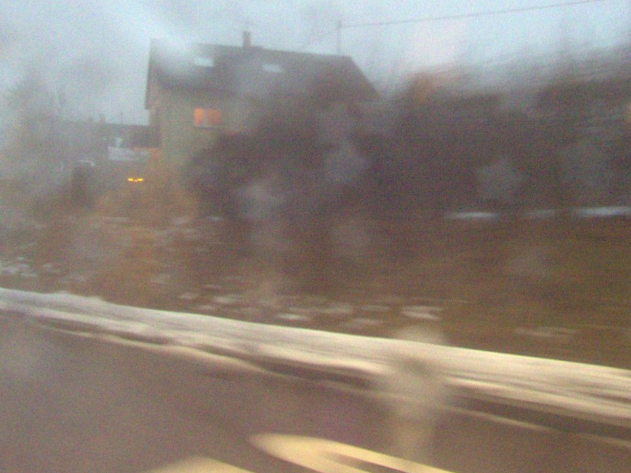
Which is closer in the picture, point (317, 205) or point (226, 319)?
point (226, 319)

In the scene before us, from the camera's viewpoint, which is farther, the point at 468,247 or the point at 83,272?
the point at 83,272

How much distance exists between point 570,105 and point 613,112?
58 centimetres

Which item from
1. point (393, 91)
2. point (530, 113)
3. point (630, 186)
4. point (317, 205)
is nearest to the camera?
point (630, 186)

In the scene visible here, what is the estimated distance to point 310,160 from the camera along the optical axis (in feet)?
35.0

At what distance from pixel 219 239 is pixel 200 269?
0.97m

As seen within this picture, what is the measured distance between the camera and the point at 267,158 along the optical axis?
11.6 m

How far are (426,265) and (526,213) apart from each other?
1.51 meters

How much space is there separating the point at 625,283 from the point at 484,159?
2425mm

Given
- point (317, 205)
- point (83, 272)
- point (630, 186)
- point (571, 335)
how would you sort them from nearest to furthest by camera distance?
point (571, 335) → point (630, 186) → point (317, 205) → point (83, 272)

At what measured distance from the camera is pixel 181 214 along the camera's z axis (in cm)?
1231

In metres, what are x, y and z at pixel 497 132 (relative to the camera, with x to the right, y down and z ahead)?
(2.40, -1.34, 8.67)

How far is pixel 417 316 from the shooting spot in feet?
26.9

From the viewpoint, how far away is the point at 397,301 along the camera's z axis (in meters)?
8.58

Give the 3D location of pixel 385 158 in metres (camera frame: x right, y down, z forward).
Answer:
(1.07, -1.15, 9.96)

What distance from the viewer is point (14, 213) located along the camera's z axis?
18.0 meters

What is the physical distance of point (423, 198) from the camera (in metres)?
9.74

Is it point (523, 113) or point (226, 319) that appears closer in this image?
point (523, 113)

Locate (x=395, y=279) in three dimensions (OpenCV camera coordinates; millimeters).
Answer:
(1098, 567, 9025)

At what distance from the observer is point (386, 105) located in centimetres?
971

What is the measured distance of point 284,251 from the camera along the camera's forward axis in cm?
1074

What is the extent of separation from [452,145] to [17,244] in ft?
43.1

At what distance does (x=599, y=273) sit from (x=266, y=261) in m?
5.33
